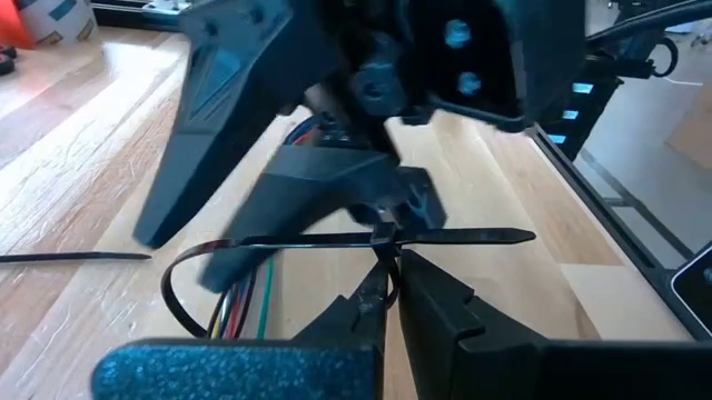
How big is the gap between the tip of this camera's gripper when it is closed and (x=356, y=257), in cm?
9.9

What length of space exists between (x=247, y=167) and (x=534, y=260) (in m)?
0.20

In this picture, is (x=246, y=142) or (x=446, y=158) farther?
(x=446, y=158)

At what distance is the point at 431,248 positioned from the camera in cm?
21.9

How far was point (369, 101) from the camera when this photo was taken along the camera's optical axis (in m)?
0.13

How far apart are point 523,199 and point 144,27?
0.51m

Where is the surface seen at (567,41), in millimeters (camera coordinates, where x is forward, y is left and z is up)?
(106, -62, 48)

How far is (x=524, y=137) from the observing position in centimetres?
34.9

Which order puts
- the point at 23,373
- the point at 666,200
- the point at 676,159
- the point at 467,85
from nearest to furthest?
the point at 467,85 → the point at 23,373 → the point at 666,200 → the point at 676,159

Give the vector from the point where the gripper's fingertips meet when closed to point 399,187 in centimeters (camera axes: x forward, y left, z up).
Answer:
(3.5, -0.6, 2.5)

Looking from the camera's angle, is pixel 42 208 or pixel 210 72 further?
pixel 42 208

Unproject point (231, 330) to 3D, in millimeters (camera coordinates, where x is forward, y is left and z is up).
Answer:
(163, 57, -58)

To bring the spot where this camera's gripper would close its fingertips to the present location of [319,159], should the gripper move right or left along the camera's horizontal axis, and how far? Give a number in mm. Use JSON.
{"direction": "left", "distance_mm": 25}

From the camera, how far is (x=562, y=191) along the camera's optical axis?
283 millimetres

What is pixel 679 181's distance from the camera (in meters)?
1.81

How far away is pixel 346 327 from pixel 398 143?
265 millimetres

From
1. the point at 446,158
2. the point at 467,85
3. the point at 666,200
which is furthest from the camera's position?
the point at 666,200

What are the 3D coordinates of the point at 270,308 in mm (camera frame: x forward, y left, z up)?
(176, 43, -52)

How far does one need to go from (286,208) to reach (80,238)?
0.14 meters

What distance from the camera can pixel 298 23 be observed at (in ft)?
0.32

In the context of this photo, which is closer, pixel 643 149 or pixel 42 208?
pixel 42 208

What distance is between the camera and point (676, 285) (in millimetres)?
194

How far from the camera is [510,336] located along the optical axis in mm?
58

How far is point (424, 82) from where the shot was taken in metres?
0.13

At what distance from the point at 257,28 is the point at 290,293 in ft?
0.41

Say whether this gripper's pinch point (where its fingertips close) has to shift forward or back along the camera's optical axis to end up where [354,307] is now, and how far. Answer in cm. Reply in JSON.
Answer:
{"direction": "back", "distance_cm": 4.1}
